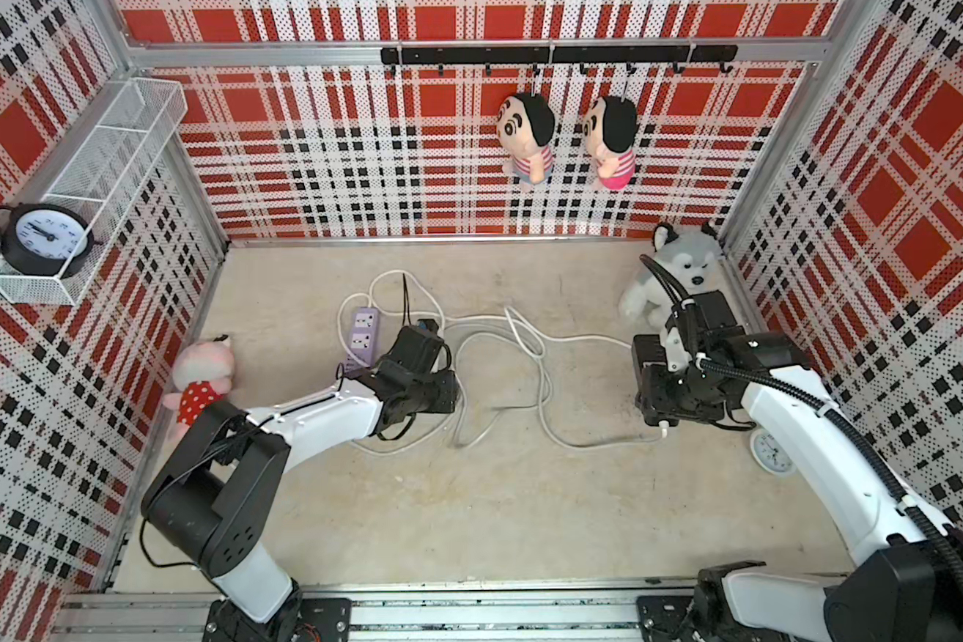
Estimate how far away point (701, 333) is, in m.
0.636
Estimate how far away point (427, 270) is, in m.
1.172
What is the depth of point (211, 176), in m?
1.128
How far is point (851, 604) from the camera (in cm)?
43.4
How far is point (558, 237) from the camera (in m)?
1.290
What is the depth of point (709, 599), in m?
0.661
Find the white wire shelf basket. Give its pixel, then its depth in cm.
(144, 117), 91.2 cm
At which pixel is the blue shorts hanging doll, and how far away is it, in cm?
(526, 122), 92.5 cm
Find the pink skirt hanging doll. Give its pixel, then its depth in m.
(610, 126), 0.949 m
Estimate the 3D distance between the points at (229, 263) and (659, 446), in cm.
96.8
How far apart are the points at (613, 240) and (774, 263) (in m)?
0.339
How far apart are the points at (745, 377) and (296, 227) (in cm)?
101.2
